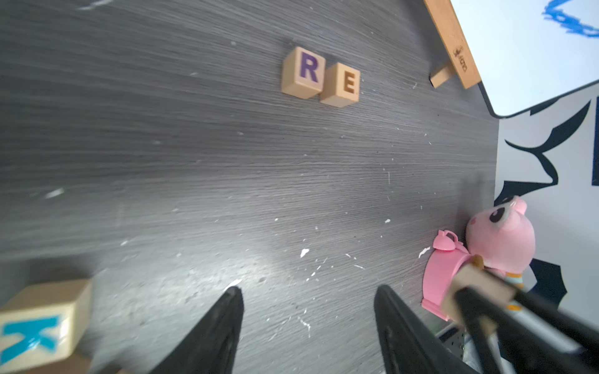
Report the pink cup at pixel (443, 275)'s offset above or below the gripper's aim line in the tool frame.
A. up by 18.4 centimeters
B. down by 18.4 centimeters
B
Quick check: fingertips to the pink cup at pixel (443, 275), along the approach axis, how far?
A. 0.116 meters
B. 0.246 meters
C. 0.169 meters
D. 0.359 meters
C
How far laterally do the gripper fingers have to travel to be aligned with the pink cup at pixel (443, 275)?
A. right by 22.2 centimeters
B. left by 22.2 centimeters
A
